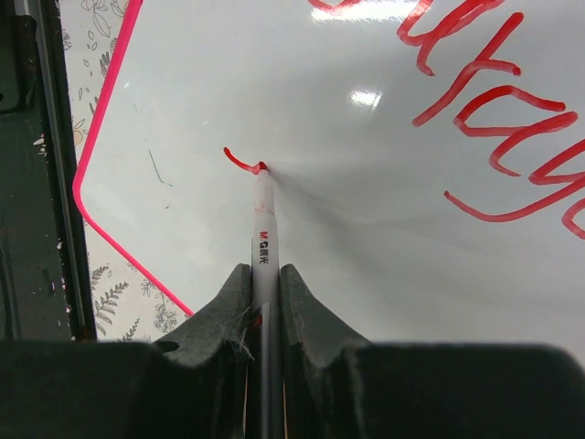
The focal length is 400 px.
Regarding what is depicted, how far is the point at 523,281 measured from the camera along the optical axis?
161mm

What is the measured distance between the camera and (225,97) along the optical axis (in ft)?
0.56

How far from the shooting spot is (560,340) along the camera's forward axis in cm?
16.8

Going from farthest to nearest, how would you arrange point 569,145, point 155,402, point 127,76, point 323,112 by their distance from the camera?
point 127,76
point 323,112
point 569,145
point 155,402

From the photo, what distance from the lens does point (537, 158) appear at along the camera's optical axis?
5.41 inches

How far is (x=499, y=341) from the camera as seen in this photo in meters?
0.18

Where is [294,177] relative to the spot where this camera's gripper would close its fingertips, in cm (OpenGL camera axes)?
(1.1, 3.9, -3.0)

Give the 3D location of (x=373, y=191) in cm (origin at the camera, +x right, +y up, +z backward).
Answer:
(3.3, 1.2, -16.7)

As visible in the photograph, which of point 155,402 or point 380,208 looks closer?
point 155,402

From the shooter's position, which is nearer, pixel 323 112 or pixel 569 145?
pixel 569 145

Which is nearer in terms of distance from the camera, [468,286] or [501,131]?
[501,131]

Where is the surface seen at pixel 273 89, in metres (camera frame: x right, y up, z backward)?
(-0.008, 0.053, -0.160)

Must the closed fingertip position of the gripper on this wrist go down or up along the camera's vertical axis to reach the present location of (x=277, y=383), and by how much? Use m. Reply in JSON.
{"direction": "down", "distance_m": 0.023}

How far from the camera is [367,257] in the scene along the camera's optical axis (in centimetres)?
18.5

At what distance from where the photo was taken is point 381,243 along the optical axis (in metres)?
0.18

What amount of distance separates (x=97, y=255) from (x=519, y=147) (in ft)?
0.91

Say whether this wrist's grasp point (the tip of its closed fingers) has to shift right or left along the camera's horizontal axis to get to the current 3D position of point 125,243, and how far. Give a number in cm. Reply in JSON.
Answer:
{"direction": "left", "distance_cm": 10.1}

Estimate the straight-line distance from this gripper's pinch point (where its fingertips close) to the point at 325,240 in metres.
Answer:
0.05

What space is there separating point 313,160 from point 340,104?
2.7 centimetres

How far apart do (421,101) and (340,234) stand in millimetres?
69

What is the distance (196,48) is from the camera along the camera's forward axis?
16.3 centimetres

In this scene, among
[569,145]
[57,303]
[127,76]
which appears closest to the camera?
[569,145]

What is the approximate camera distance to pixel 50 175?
0.29 m

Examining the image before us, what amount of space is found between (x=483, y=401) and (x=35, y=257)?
13.12 inches

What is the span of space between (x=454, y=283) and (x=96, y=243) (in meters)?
0.25

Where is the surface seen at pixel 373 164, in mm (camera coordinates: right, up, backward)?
(32, 22, -161)

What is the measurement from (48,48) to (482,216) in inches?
12.60
